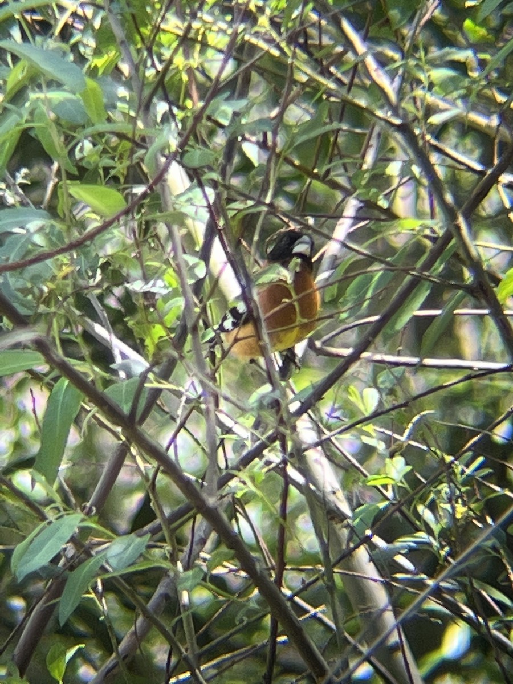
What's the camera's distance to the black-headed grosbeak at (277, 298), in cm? 98.0
